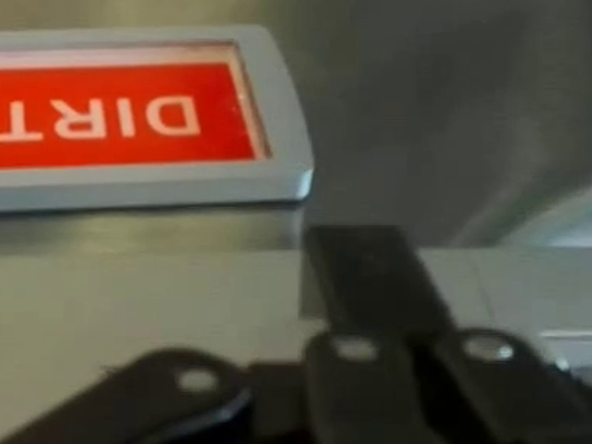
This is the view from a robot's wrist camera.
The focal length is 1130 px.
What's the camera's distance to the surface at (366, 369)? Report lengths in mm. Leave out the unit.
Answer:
127
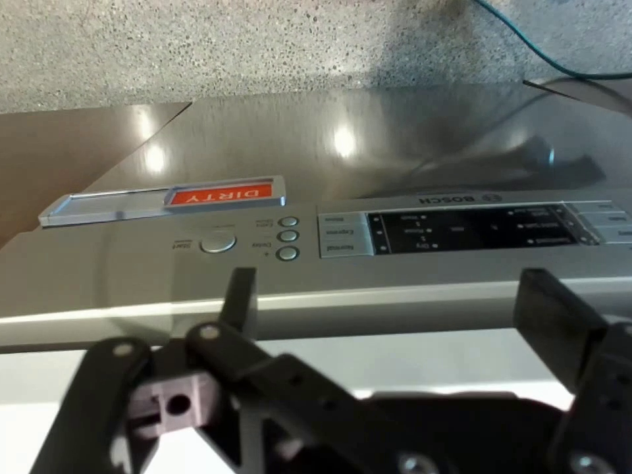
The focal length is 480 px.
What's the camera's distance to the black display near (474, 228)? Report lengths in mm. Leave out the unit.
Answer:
284
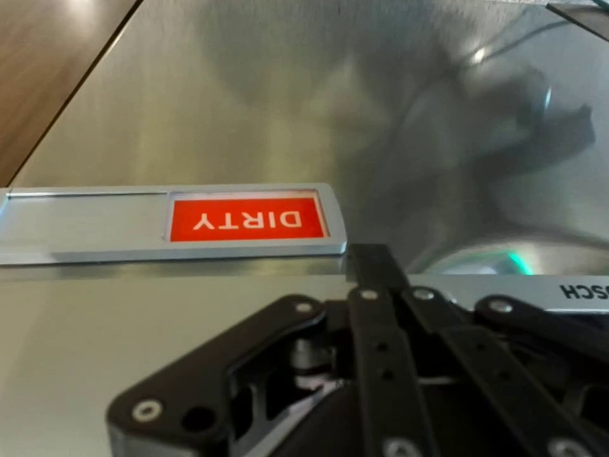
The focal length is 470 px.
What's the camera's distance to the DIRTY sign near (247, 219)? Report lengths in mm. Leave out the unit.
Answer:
236
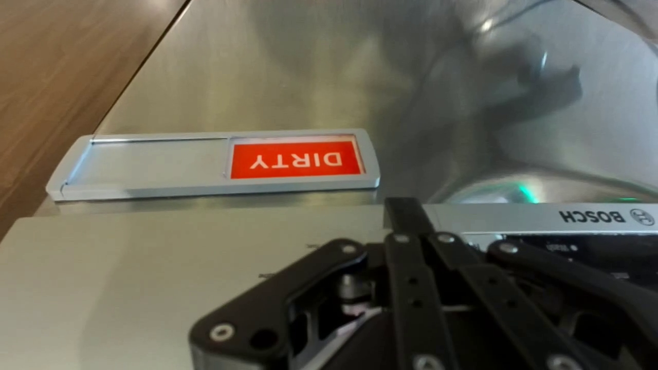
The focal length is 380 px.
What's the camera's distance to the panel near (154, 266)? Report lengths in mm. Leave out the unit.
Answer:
166
